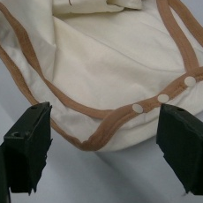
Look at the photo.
Query: If I'm looking through this camera, how far away is the bodysuit located at (110, 52) in cm?
Result: 18.0
Query: I'd like the distance from the camera to the spot at (49, 86). Use cm.
Result: 17.2
Query: How far apart are the bodysuit located at (110, 52) and the spot at (120, 76) in real space, point to point in cm?
Result: 2.4
Query: In this picture, how far from the camera is the spot at (15, 92) in cm?
Result: 18.1
Query: The spot at (157, 23) is less than 40 centimetres from camera, true?
Result: Yep
Query: So which is further, the spot at (42, 192) or the spot at (120, 76)?
Result: spot at (120, 76)
Query: Camera-to-spot at (54, 184) range in cm?
Result: 13.6
